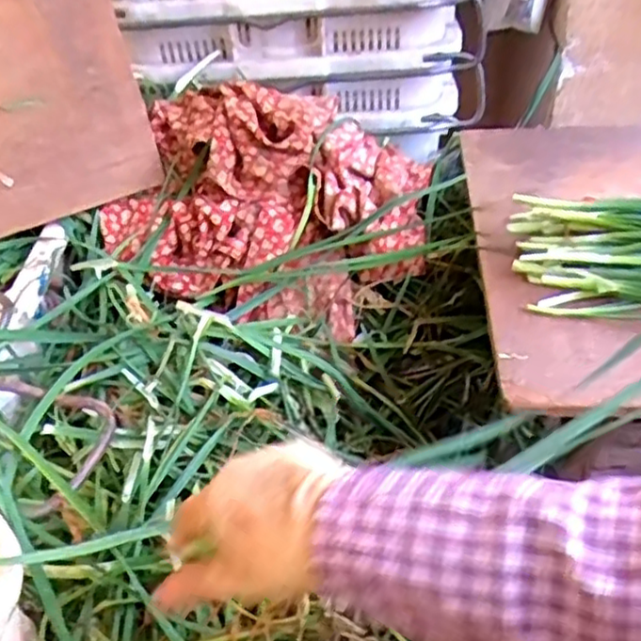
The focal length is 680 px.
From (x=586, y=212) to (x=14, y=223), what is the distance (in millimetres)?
555

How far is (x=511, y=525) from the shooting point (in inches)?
11.61

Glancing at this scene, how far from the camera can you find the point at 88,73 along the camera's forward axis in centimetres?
66.7

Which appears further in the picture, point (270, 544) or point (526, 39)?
point (526, 39)

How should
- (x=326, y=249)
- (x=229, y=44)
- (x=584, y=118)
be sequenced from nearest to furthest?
(x=326, y=249) → (x=229, y=44) → (x=584, y=118)

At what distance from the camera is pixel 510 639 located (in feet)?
0.956

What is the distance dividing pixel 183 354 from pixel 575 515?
41.3 centimetres

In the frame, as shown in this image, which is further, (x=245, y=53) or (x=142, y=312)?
(x=245, y=53)

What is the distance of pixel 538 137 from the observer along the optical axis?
0.781m

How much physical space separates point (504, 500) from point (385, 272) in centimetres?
43.1

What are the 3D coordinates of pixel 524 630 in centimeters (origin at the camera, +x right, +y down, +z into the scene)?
(8.8, 13.3, 29.1)

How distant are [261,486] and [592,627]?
0.169 metres

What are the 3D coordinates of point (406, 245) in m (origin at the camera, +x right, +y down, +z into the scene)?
(0.088, -0.077, 0.699)

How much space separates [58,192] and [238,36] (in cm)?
30.2

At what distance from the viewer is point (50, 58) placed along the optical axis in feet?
2.117

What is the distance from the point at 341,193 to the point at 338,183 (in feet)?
0.101

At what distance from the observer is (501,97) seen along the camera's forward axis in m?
1.158

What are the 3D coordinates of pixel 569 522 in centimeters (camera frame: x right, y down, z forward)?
(10.7, 8.7, 29.1)

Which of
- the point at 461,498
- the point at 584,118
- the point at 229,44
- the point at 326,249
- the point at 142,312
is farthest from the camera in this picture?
the point at 584,118

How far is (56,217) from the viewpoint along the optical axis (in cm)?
72.4

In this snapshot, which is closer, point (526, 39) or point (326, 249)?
point (326, 249)

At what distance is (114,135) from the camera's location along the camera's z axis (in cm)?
70.4

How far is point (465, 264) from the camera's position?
2.363 ft
